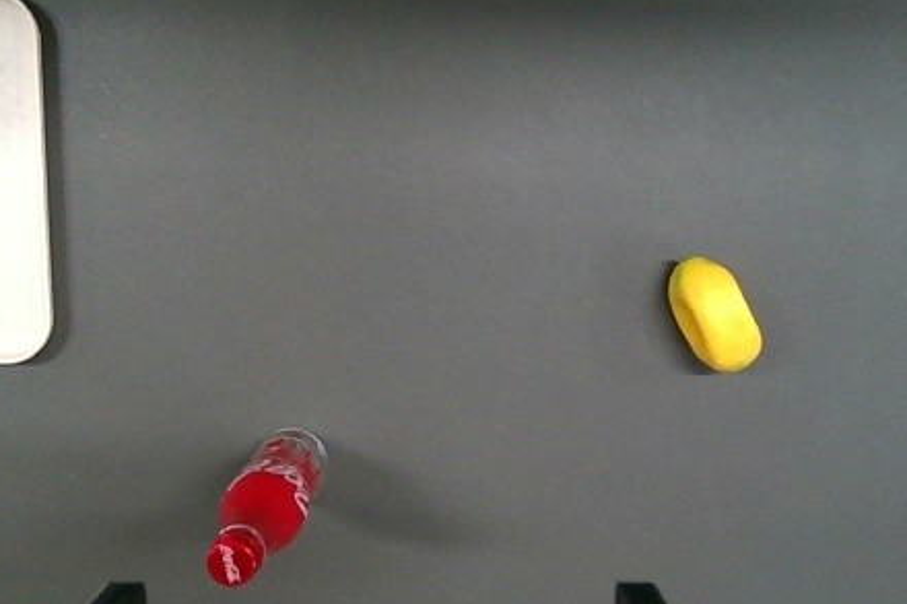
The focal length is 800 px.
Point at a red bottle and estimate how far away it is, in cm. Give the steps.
Location: (269, 499)
Edge pixels: (227, 490), (301, 526)
Apparent span = √((301 − 227)² + (526 − 490)²) = 82 px
Actual span ≈ 5.0 cm
Depth = focal length × actual span ÷ apparent span = 800 × 5.0 ÷ 82 = 48.8 cm
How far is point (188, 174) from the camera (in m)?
0.579
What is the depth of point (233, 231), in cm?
58.4
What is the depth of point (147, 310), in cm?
59.2
